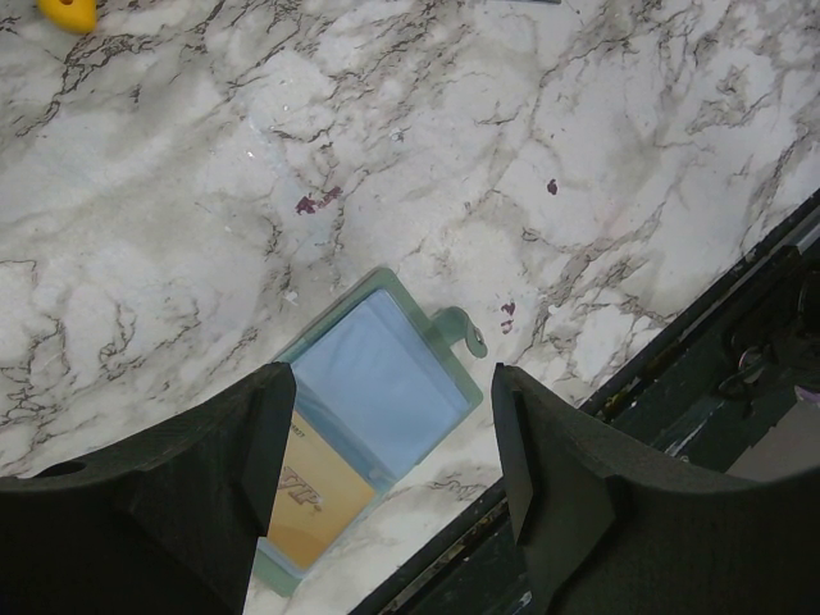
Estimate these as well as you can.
Question: How far must the arm move sideways so the gripper is aligned with the gold card?
Answer: left by 4.1 centimeters

Question: how far ahead of the gripper tips is the gold card along its axis
Answer: 1.6 centimeters

